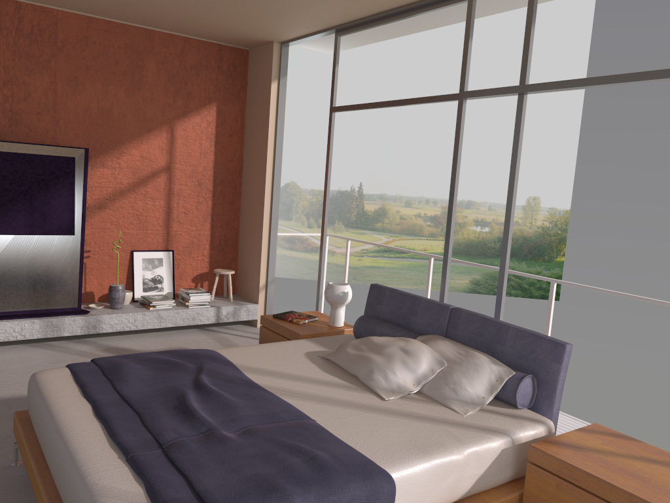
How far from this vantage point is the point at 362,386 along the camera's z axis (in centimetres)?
329

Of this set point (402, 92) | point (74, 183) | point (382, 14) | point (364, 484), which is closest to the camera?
point (364, 484)

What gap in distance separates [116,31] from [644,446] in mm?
5742

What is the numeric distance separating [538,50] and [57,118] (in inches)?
806

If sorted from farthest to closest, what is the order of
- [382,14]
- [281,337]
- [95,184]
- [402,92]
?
[402,92] → [95,184] → [382,14] → [281,337]

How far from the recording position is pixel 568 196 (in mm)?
22615

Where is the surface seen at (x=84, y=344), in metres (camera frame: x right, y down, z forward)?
(-2.39, 0.88, 5.54)

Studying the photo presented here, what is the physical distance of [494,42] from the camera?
2217cm

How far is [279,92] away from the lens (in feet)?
20.8

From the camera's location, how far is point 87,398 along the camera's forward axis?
2822 millimetres

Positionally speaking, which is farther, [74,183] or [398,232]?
[398,232]

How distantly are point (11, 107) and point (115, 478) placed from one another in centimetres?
452

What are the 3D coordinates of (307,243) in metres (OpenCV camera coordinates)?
(-1.10, -0.33, 23.58)

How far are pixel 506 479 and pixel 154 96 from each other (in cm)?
513

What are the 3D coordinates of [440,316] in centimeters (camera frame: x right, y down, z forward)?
(69, 43, 383)

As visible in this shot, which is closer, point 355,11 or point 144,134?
point 355,11

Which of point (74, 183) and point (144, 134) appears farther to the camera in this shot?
point (144, 134)

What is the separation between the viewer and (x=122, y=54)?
591 cm

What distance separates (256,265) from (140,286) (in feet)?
4.19

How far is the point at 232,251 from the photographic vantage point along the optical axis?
6936mm

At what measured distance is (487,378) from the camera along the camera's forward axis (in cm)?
317

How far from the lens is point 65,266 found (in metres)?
5.45

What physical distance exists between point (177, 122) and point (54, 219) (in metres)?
1.72
